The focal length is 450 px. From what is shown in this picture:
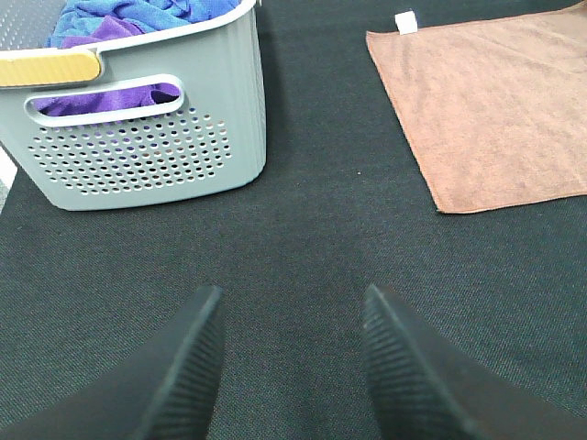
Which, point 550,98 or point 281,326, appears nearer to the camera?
point 281,326

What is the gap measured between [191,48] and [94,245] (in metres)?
0.225

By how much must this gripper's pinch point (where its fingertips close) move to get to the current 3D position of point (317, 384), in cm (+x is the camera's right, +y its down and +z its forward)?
(2.0, 10.9, 22.6)

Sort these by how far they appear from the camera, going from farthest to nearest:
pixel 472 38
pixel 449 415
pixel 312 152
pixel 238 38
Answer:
1. pixel 472 38
2. pixel 312 152
3. pixel 238 38
4. pixel 449 415

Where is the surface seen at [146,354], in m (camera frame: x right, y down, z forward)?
(-0.027, 0.028, 0.083)

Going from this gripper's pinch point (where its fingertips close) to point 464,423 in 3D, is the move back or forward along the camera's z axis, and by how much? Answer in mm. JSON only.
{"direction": "back", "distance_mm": 58}

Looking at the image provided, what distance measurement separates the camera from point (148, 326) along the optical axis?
1.267ft

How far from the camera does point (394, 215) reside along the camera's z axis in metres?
0.445

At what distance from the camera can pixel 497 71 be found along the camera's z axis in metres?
0.584

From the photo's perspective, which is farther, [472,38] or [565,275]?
[472,38]

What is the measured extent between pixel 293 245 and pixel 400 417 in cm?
33.6

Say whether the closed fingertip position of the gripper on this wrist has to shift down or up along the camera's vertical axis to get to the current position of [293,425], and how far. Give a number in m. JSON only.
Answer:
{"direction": "down", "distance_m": 0.132}

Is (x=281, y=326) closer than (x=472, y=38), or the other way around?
(x=281, y=326)

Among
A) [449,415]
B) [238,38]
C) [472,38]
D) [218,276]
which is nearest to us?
[449,415]

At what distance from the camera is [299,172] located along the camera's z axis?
1.611 ft

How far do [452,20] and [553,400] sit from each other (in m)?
0.531

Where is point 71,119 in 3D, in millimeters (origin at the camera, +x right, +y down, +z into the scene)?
(-177, -64, 366)

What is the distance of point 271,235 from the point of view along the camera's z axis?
17.32 inches

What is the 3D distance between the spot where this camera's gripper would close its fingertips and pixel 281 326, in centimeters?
26.9

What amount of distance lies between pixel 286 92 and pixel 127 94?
0.793 feet

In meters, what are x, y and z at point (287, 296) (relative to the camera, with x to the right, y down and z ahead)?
(-0.004, 0.085, 0.397)

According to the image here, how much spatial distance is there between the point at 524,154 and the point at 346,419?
33.4 cm

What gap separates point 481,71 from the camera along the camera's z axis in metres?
0.586

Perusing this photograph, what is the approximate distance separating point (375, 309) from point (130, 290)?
345 mm

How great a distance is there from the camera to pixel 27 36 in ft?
1.612

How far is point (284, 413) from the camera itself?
1.100ft

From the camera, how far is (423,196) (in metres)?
0.459
